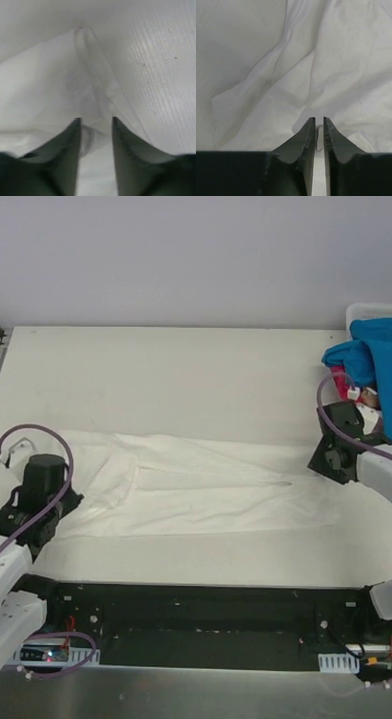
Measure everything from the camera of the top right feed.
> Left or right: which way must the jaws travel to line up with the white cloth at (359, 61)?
My answer: right.
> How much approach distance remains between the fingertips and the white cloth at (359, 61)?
About 10 cm.
